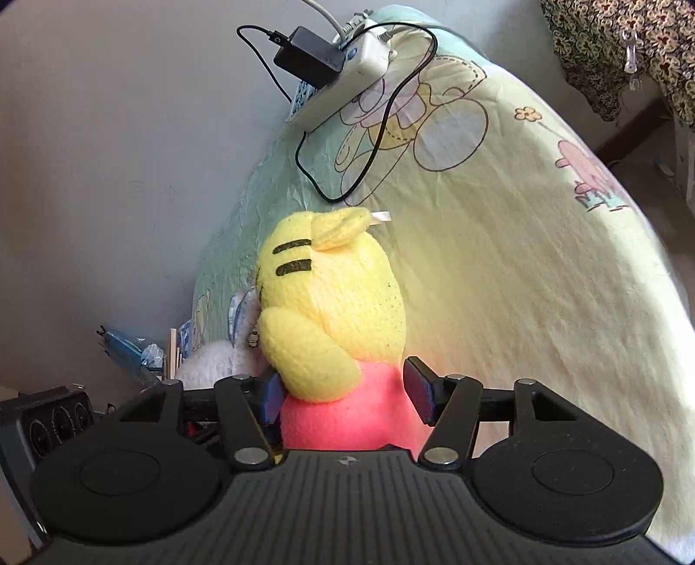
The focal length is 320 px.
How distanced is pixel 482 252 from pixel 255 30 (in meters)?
0.454

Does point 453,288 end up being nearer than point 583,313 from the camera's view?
No

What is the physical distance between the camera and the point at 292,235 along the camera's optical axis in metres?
0.138

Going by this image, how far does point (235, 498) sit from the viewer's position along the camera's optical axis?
0.043m

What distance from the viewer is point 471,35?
0.397 metres

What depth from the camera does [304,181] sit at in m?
0.376

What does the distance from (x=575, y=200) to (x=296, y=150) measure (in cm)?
37.4

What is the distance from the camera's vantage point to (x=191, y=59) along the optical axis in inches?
14.47

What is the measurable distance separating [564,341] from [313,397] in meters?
0.111

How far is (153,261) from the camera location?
0.721 metres

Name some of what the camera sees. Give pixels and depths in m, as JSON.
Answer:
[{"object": "bed", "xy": [543, 270], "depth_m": 0.137}, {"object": "black adapter", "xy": [311, 54], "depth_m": 0.267}]

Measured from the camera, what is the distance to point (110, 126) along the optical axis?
409mm

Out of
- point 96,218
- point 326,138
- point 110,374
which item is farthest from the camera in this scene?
point 110,374

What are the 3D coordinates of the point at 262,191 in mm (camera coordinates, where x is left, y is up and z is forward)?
(142, 147, 502)

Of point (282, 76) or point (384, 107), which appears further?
point (282, 76)

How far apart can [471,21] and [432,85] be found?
0.328 m

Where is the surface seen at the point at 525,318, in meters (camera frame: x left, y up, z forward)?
(-0.085, -0.018, 0.139)

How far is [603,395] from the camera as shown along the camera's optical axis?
9.9 cm
